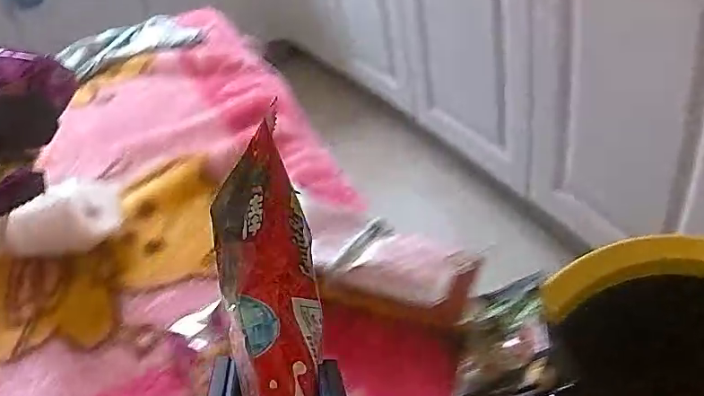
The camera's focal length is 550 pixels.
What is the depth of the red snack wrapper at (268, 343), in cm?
12.0
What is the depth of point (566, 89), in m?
0.75
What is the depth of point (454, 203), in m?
1.17
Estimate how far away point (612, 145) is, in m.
0.70
